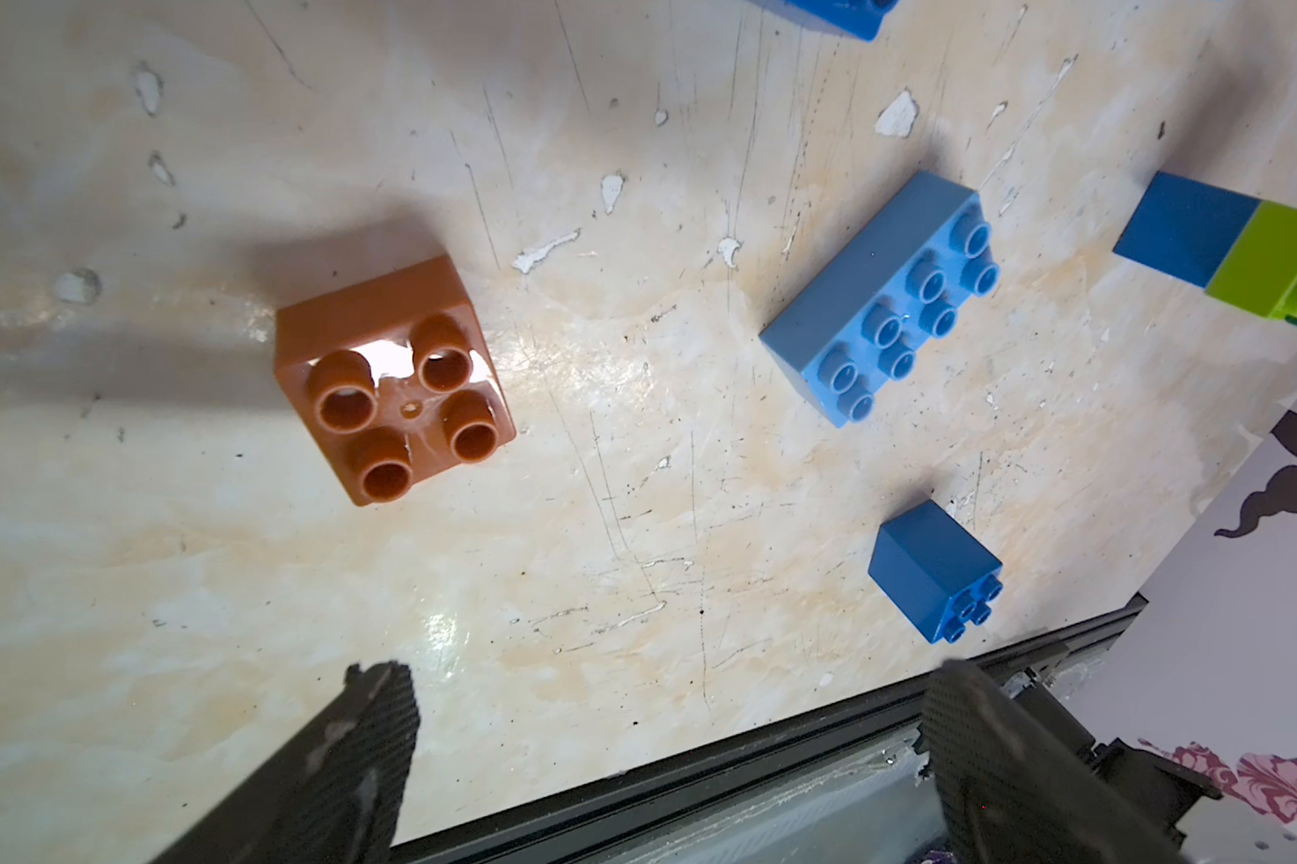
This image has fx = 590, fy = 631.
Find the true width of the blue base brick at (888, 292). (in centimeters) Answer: 3.5 cm
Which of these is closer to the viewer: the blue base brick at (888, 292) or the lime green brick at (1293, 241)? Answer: the blue base brick
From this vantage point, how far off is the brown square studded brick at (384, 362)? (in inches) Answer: 3.8 in
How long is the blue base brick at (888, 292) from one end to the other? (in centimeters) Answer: 6.4 cm
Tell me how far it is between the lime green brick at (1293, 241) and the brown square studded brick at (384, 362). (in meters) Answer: 0.261 m
